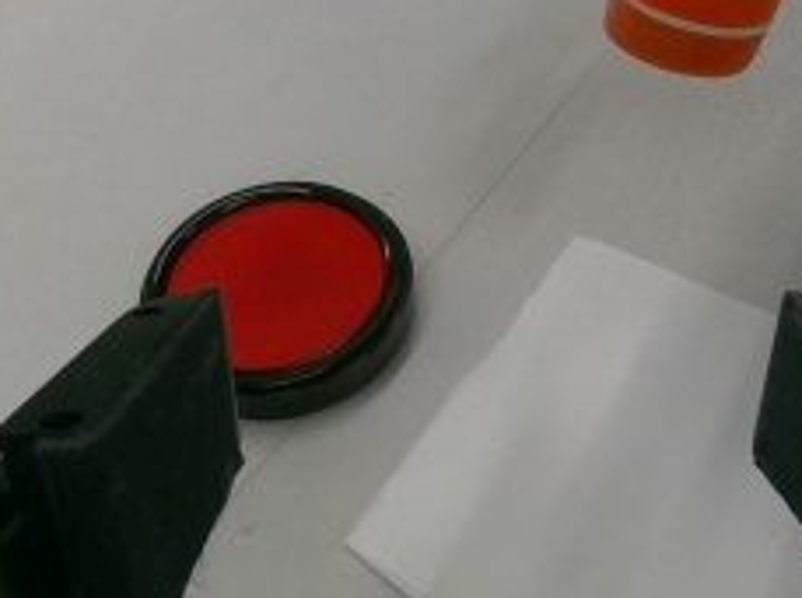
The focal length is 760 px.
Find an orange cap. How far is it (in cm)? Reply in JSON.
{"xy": [691, 33], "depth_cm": 11.4}
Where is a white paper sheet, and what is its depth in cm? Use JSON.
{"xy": [579, 522], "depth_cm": 16.6}
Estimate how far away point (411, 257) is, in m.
0.208
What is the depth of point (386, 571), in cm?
16.2
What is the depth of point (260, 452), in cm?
17.9
